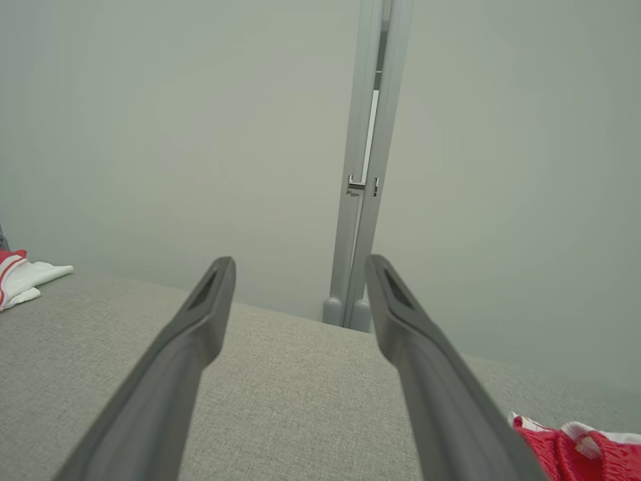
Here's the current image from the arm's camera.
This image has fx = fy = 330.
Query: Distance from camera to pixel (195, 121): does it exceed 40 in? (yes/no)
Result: No
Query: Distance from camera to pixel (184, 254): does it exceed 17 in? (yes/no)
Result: Yes
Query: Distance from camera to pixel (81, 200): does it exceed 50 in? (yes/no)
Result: No
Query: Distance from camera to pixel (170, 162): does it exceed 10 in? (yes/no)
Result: Yes
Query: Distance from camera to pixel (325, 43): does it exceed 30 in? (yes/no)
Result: No
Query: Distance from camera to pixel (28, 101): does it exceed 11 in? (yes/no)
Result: Yes
